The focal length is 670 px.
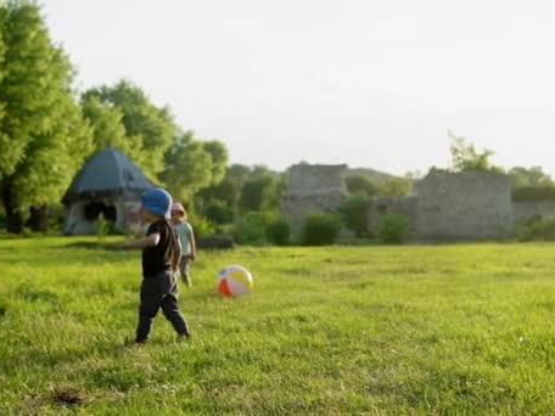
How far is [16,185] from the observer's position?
125 ft

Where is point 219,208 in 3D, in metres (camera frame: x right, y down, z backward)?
(-6.20, 0.07, -72.22)

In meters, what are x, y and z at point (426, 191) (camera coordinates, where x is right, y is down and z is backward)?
(10.27, -1.13, -46.29)

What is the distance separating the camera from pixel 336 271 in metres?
16.2

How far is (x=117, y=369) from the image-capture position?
5922mm

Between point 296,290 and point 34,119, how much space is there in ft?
94.2

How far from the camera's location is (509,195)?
149 ft

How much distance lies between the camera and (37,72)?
3726cm

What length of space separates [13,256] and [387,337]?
56.6 ft

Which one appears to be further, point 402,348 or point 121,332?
point 121,332

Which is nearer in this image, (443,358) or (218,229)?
(443,358)

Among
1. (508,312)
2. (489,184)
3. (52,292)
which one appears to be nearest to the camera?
(508,312)

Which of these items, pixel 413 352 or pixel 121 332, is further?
pixel 121 332

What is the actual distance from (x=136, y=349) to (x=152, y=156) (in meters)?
62.7

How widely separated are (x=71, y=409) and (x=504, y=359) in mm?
3663

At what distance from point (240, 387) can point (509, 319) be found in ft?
14.0

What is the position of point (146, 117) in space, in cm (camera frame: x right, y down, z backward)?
(-1388, -962, -7145)

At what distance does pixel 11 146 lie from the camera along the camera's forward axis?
3501 cm

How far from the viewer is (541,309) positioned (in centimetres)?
895

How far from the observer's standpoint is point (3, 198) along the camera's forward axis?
40.5 metres

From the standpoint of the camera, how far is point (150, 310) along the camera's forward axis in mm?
7215

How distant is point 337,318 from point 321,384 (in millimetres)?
3313

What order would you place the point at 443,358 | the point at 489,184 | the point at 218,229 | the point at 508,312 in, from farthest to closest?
the point at 489,184 > the point at 218,229 > the point at 508,312 > the point at 443,358
